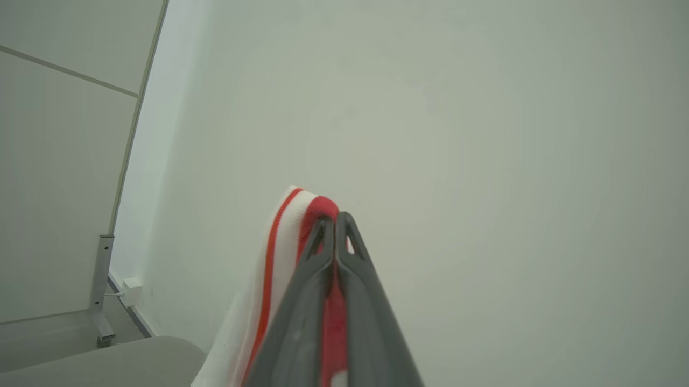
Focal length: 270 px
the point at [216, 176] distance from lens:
76 centimetres
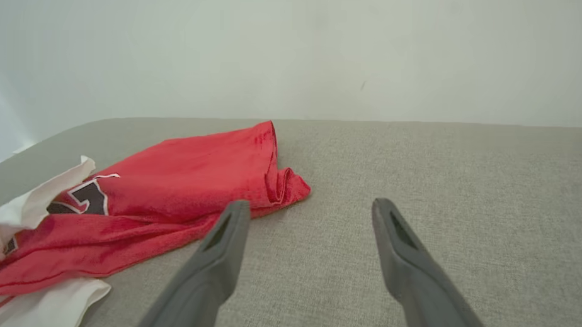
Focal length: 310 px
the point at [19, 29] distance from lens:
82 centimetres
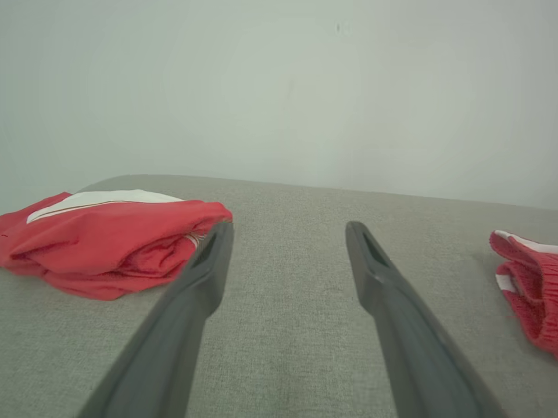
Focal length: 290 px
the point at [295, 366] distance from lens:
19 centimetres
